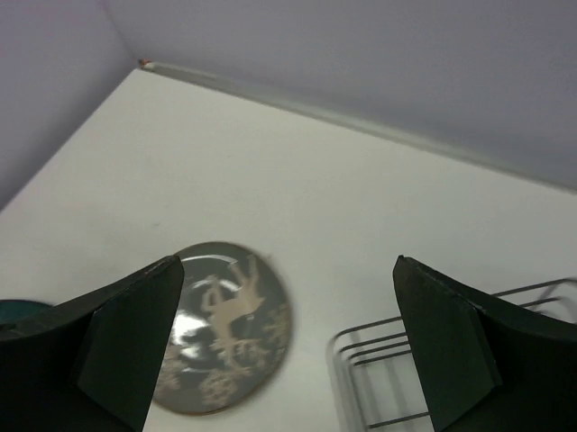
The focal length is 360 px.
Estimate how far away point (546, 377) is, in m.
0.060
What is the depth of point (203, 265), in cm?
49.3
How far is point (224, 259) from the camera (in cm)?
49.1
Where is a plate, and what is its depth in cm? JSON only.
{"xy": [229, 339], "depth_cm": 44.1}
